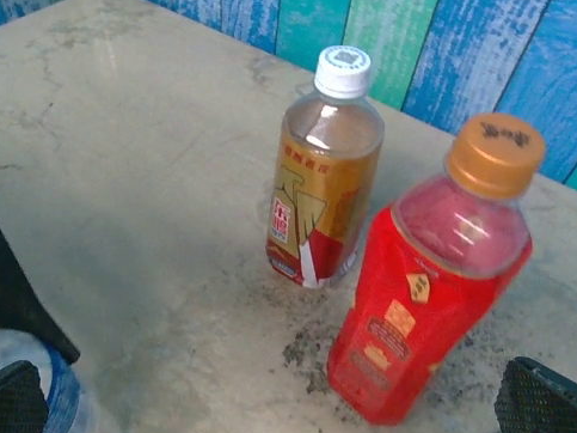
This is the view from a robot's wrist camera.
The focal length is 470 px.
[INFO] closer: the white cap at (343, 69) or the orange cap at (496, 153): orange cap
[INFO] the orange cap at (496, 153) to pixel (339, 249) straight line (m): 0.185
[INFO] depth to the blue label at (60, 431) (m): 0.200
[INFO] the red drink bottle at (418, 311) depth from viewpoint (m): 0.219
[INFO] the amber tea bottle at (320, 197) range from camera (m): 0.302
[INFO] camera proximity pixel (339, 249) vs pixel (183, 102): pixel (339, 249)
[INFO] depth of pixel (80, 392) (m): 0.218
